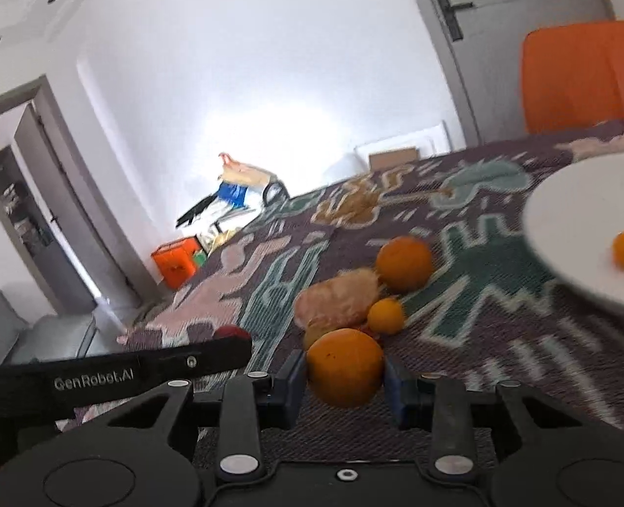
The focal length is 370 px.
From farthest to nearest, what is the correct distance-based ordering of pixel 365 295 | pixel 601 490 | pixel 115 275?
pixel 115 275 → pixel 365 295 → pixel 601 490

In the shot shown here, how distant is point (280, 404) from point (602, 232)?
25.4 centimetres

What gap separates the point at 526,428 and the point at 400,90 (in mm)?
1726

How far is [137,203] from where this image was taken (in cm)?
259.3

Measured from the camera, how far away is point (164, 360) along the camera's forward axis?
0.128 metres

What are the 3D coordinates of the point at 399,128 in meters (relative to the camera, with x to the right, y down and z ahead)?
(0.409, -0.602, 1.649)

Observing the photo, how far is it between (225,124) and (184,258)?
0.997 m

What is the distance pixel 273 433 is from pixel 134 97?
8.167 ft

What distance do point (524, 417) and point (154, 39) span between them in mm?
2423

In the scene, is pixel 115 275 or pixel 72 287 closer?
pixel 115 275

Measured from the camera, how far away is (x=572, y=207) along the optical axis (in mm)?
225

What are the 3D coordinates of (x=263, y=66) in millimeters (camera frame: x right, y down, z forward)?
(-268, -964, 1714)

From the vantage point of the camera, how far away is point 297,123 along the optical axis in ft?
5.996

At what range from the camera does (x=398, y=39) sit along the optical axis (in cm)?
141.7

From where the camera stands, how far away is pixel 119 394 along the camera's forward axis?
11.5cm

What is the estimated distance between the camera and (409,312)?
0.248 metres

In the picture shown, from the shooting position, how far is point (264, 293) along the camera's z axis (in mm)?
359

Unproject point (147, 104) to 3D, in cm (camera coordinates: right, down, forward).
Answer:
(-108.9, -97.0, 208.1)

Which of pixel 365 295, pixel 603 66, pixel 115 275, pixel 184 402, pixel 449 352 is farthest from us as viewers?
pixel 115 275

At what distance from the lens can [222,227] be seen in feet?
6.959

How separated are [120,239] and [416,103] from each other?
89.71 inches

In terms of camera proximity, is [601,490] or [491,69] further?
[491,69]
